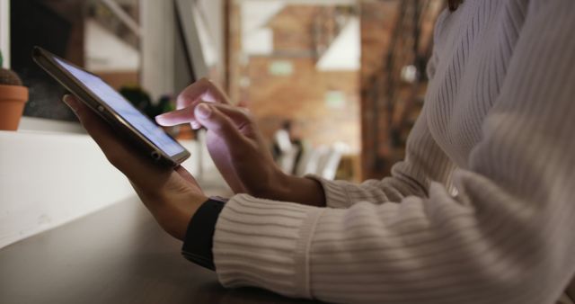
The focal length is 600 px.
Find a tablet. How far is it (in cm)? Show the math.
Pixel: (114, 110)
Edges: (35, 49), (181, 162)
Size in pixels = sqrt((181 - 35)**2 + (162 - 49)**2) = 185 px
Actual size ~ 19.0 cm
Distance = focal length * actual size / size in pixels = 600 * 19.0 / 185 = 61.6 cm
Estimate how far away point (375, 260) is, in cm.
53.3
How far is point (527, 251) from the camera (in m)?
0.504
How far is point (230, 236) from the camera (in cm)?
57.2
